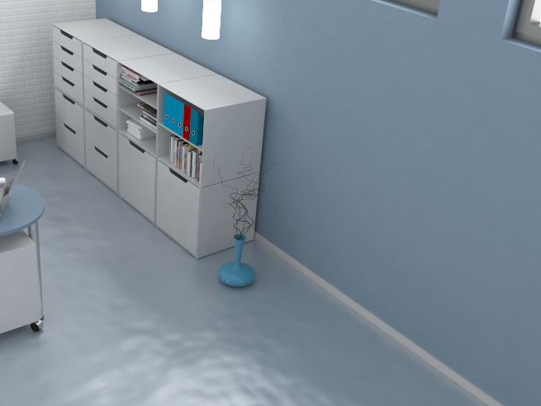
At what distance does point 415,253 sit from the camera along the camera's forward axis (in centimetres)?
439

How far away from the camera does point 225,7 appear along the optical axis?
5236 mm

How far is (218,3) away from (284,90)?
2.39ft

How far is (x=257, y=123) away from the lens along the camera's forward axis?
5114mm

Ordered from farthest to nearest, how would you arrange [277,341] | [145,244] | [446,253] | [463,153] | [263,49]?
1. [145,244]
2. [263,49]
3. [277,341]
4. [446,253]
5. [463,153]

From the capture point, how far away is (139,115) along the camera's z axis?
5591mm

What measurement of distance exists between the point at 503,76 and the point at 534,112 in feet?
0.79

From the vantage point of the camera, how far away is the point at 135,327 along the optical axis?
4544 millimetres

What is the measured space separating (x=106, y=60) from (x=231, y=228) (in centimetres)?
165

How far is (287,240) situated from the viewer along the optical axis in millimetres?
5328

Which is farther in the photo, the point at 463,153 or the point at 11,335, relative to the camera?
the point at 11,335

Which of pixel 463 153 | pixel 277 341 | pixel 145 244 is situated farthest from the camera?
pixel 145 244

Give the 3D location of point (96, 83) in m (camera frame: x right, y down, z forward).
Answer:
(-1.46, -1.00, 6.10)

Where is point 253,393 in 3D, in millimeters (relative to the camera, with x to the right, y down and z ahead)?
(-97, 1062, 4130)

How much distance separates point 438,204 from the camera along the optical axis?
13.6 feet

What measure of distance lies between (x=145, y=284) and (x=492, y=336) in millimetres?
2256

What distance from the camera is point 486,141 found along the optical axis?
3811 millimetres

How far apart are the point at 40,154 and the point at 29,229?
8.35 feet

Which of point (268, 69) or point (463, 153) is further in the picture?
point (268, 69)

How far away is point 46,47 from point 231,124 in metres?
2.56

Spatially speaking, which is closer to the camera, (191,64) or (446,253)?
(446,253)

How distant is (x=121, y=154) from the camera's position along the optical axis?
5.81 meters

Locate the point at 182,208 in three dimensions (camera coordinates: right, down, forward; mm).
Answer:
(-638, 41, 5286)
